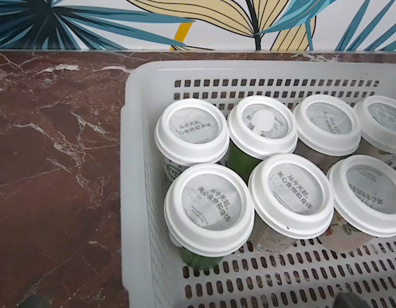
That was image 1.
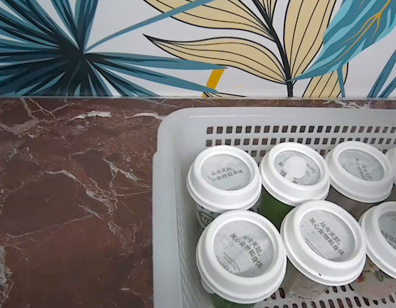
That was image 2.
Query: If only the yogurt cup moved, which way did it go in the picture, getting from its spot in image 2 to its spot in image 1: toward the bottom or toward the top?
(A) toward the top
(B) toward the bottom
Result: A
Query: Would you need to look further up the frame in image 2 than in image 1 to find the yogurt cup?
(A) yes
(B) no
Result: B
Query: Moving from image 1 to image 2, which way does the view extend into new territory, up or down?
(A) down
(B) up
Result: B
